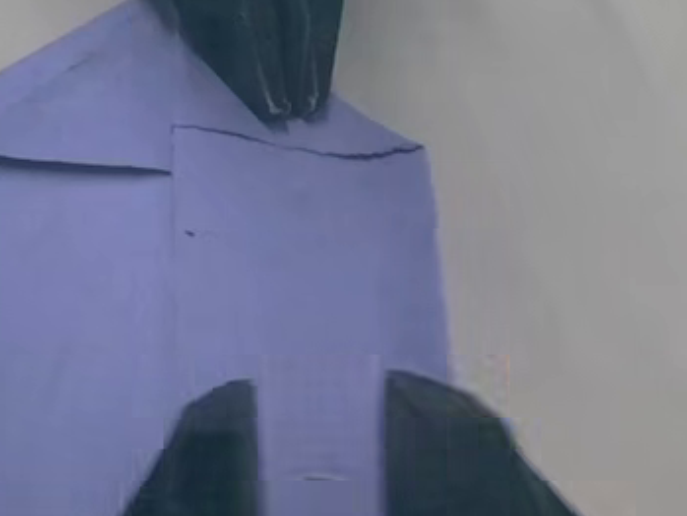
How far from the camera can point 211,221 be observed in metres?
0.115

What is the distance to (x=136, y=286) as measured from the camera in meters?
0.105

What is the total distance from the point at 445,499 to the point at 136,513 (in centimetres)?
3.4

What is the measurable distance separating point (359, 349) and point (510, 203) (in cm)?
4.4

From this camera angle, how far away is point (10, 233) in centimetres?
10.4

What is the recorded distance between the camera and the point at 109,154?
11.5cm

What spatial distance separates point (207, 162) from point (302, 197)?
0.016 metres

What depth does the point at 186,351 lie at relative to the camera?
0.102 meters

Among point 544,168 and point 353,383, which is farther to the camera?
point 544,168

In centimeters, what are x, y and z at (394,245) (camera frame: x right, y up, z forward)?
(0.8, 0.2, 12.6)

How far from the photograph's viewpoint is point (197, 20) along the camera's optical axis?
125 millimetres

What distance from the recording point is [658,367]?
0.127 m

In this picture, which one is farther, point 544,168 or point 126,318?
point 544,168

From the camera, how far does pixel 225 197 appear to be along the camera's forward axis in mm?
118

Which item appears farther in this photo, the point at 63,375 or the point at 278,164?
the point at 278,164

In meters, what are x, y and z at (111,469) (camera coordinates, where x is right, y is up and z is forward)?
(-0.028, -0.026, 0.089)

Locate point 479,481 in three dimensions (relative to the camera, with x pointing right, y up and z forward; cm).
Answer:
(1.3, -2.2, 7.6)

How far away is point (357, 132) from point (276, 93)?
1.6 centimetres

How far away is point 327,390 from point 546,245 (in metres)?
0.050

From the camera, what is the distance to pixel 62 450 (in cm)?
8.9

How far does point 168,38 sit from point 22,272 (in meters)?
0.055
